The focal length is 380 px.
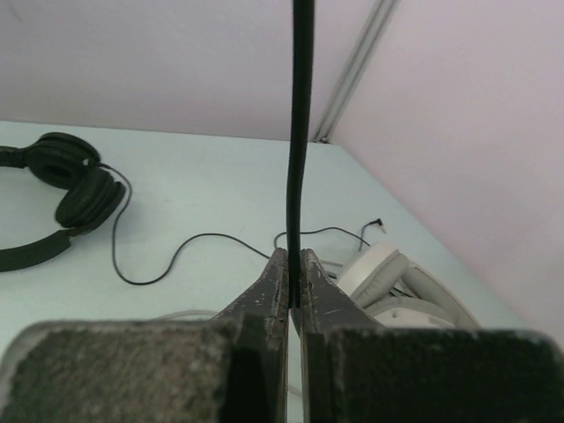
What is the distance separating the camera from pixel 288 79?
77.3cm

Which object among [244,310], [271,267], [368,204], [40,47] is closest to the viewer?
[244,310]

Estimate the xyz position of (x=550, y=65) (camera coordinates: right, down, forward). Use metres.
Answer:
(0.399, -0.217, 0.544)

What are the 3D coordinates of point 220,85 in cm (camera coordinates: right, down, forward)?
(-11.3, -23.3, 70.7)

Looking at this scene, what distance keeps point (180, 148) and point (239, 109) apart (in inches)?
8.02

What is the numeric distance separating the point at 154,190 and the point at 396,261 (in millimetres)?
316

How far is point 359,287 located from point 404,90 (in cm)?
50.2

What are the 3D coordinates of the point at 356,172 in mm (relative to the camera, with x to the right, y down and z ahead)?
(157, -82, 794)

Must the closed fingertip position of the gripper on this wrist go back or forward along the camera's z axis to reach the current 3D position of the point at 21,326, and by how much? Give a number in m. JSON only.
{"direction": "forward", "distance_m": 0.160}

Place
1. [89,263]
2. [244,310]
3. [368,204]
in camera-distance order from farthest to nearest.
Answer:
[368,204]
[89,263]
[244,310]

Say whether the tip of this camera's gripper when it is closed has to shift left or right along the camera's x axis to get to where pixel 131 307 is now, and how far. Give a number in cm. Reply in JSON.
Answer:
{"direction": "left", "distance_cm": 14.5}

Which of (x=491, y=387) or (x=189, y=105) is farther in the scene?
(x=189, y=105)

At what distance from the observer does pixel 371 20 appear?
2.516ft

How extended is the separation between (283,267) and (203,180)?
46.2cm

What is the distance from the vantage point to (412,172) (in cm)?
73.6

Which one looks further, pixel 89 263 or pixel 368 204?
pixel 368 204

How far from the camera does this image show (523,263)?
1.929ft

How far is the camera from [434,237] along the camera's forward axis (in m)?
0.697

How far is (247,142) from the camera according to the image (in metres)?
0.712

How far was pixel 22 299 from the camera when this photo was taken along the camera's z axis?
0.327m

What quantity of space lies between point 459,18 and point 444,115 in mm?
166

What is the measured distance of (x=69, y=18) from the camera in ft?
1.730

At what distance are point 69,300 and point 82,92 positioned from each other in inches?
15.30

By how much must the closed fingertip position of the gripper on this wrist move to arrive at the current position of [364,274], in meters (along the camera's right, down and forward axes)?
(0.080, 0.046, 0.237)

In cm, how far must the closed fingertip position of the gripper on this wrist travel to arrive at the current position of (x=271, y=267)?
3.0

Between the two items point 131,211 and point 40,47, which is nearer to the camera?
point 131,211

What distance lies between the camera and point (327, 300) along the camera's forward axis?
0.092 metres
